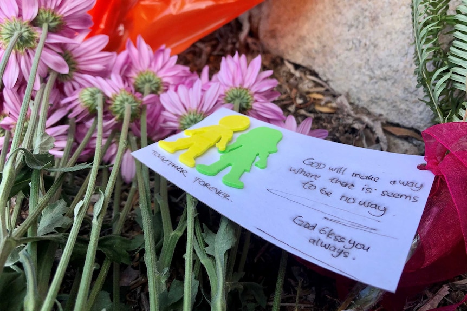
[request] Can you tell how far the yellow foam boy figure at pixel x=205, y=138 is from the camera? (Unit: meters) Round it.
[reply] 0.29 meters.
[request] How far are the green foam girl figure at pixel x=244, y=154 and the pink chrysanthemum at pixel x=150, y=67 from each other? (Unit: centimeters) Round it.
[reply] 11 centimeters.
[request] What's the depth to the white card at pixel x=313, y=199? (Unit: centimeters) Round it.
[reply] 25 centimeters.
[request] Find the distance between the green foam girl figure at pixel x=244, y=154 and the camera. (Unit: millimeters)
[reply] 278 millimeters.
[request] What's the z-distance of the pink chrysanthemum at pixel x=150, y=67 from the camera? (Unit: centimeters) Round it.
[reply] 36 centimeters.
